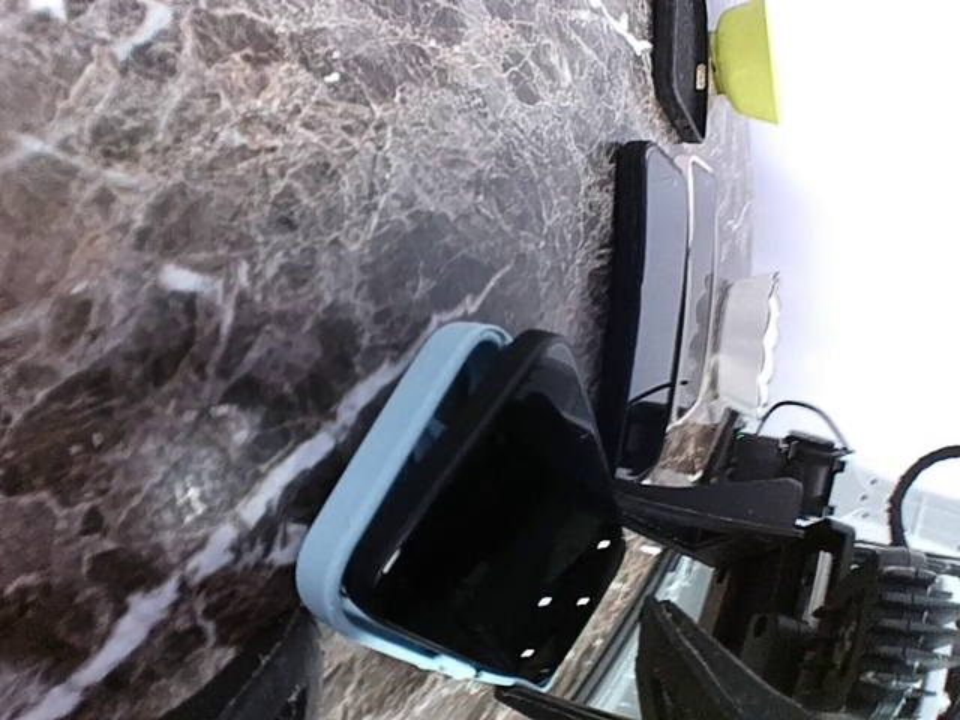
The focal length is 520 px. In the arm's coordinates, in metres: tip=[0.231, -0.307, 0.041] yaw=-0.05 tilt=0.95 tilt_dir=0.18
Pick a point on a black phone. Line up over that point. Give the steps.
Black phone: at (488, 555)
Spot straight below the gripper: (424, 607)
Offset right in the picture: about 0.023 m
Offset up in the picture: about 0.001 m
Picture right, in the arm's axes = (cos(yaw), sin(yaw)) = (cos(-0.05), sin(-0.05)) = (0.999, -0.050)
Picture up, in the arm's axes = (-sin(yaw), cos(yaw)) = (0.050, 0.999)
Move = offset right * picture right + offset up * picture up = 0.023 * (0.999, -0.050) + 0.001 * (0.050, 0.999) = (0.023, 0.000) m
Goal = tip + move = (0.231, -0.307) + (0.023, 0.000) = (0.254, -0.307) m
Distance to move = sqrt(0.023^2 + 0.000^2) = 0.023 m
Lined up before moving (within 0.02 m)? 0.023 >= 0.02, so no
